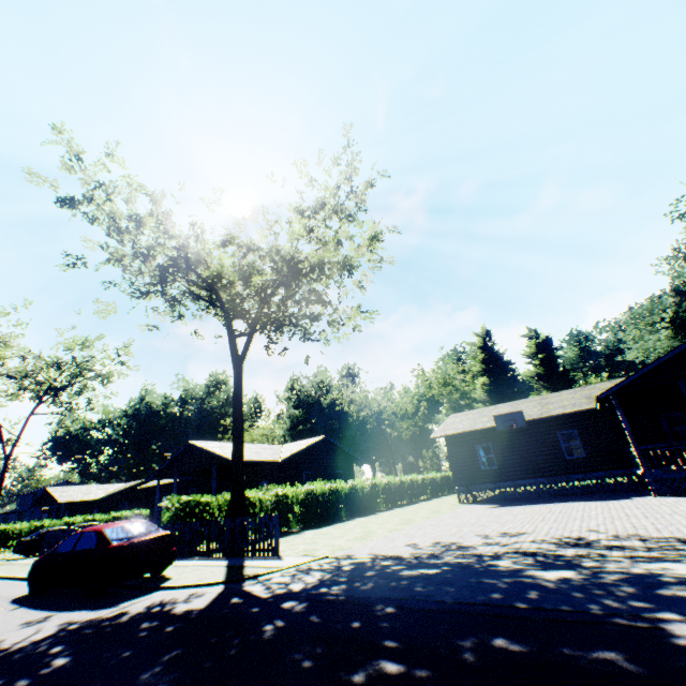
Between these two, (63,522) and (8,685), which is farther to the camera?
(63,522)

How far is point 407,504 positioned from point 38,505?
5461cm

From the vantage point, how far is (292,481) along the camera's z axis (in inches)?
1109

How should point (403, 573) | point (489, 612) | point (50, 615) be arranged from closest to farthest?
point (489, 612) → point (403, 573) → point (50, 615)

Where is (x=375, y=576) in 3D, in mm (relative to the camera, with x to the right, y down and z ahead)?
(681, 4856, 7145)

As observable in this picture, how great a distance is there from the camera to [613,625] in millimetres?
3922

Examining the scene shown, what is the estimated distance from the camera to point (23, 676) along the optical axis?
14.8ft

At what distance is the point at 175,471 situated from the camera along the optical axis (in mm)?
28219

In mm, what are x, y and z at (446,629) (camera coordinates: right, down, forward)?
(1316, 3647, 4363)

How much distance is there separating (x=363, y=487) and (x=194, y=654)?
23.6 metres

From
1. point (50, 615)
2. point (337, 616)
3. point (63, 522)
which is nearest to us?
point (337, 616)

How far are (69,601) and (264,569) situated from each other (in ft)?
15.9

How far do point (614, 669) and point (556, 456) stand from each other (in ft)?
69.0

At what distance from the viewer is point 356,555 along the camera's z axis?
9.93 metres

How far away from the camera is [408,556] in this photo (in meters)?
8.94

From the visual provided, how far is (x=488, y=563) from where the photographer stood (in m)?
7.24

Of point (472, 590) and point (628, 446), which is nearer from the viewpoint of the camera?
point (472, 590)

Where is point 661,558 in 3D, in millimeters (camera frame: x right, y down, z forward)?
(5745, 3891, 6180)

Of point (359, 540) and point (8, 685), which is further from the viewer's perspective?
point (359, 540)

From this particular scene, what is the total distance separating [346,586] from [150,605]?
13.9ft

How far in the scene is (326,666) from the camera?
12.6 feet

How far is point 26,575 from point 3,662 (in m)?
12.2

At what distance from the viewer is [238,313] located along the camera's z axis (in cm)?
1719
